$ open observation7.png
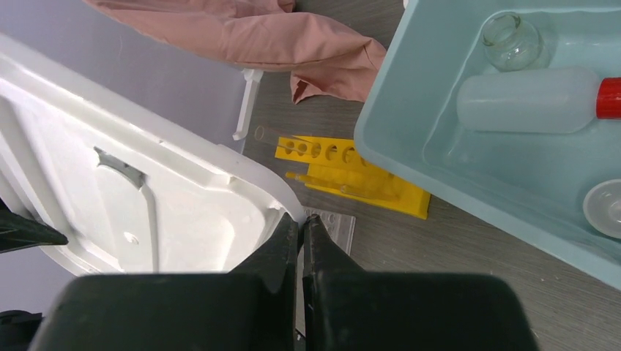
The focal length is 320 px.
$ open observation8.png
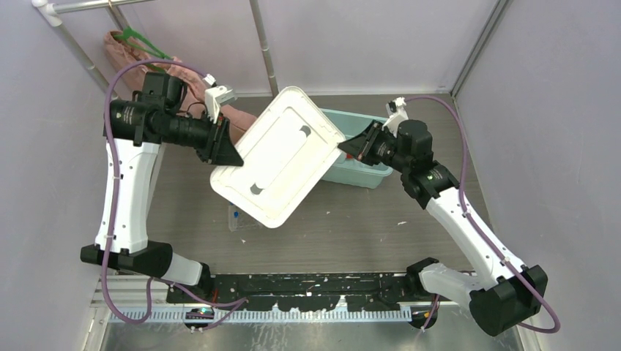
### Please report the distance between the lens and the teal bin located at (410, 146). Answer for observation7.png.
It's 13.9 inches away.

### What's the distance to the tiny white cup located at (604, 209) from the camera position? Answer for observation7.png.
Its depth is about 10.3 inches.

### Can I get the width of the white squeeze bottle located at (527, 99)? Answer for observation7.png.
I'd say 2.3 inches.

